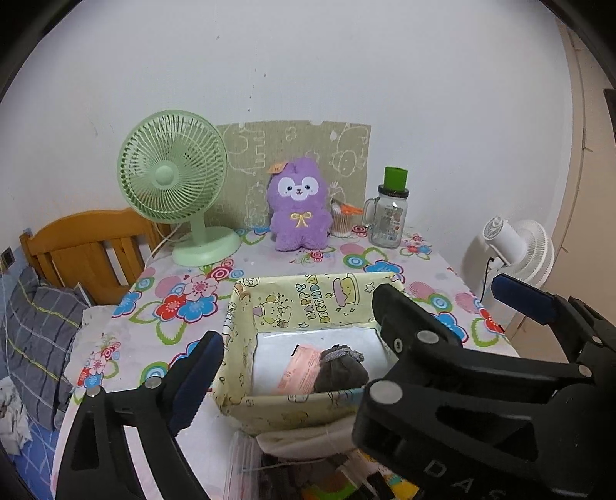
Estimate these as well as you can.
Which one is more distant from the lens: the green desk fan at (173, 184) or the pale yellow fabric basket at (269, 407)?
A) the pale yellow fabric basket B) the green desk fan
B) the green desk fan
Which one is more distant from the lens: the purple plush toy at (299, 205) or the rolled grey sock at (341, 371)?
A) the purple plush toy B) the rolled grey sock
A) the purple plush toy
Which one is more distant from the lens: the cotton-swab cup at (342, 221) or the pink paper packet at (302, 369)?
A) the pink paper packet B) the cotton-swab cup
B) the cotton-swab cup
Which one is more distant from the lens: the spot at pixel (471, 367) or the spot at pixel (176, 343)?
A) the spot at pixel (176, 343) B) the spot at pixel (471, 367)
A) the spot at pixel (176, 343)
Which one is more distant from the lens: the spot at pixel (485, 359) or the spot at pixel (213, 263)?
A) the spot at pixel (485, 359) B) the spot at pixel (213, 263)
B) the spot at pixel (213, 263)
Which one is more distant from the lens: the spot at pixel (340, 315) or the spot at pixel (404, 99)?
A) the spot at pixel (340, 315) B) the spot at pixel (404, 99)
B) the spot at pixel (404, 99)
If I drew a straight line from the rolled grey sock at (341, 371) to the pale yellow fabric basket at (269, 407), how long would it be?
A) 7 cm B) 10 cm
B) 10 cm
